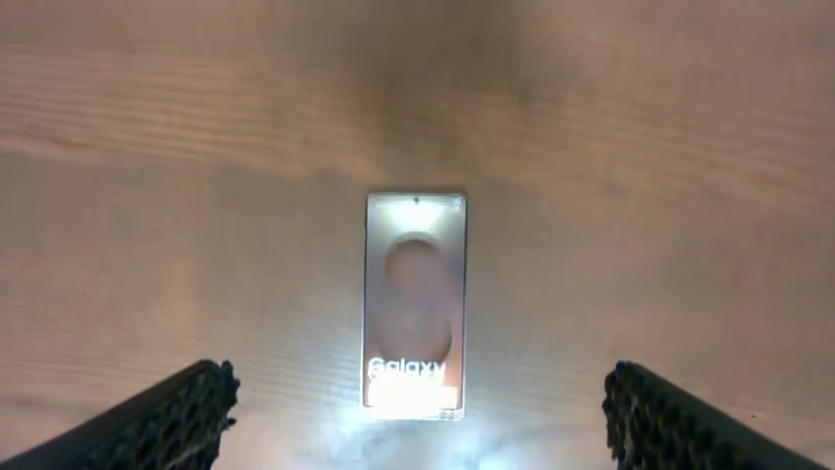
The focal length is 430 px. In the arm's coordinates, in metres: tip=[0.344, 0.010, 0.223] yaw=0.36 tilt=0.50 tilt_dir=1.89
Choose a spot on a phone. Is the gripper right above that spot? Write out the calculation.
Phone: pixel (415, 221)
Where the gripper would land: (412, 291)
Gap right in the image: about 0.002 m
Gap up in the image: about 0.054 m
Image right, in the arm's axes = (cos(yaw), sin(yaw)) = (cos(0.36), sin(0.36)) = (0.936, 0.352)
Image up, in the arm's axes = (-sin(yaw), cos(yaw)) = (-0.352, 0.936)
Move = gap right * image right + gap up * image up = 0.002 * (0.936, 0.352) + 0.054 * (-0.352, 0.936) = (-0.017, 0.051) m
Goal = tip + move = (0.344, 0.010) + (-0.017, 0.051) = (0.327, 0.061) m
Distance to move = sqrt((-0.017)^2 + 0.051^2) = 0.054 m
Lined up (within 0.02 m)? 0.054 >= 0.02, so no
